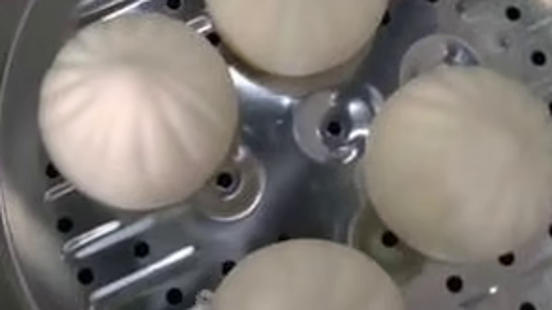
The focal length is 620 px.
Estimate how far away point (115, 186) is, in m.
0.226
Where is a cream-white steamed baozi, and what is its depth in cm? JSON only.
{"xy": [139, 96], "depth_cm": 21.5}
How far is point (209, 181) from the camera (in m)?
0.258
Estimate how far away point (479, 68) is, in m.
0.232
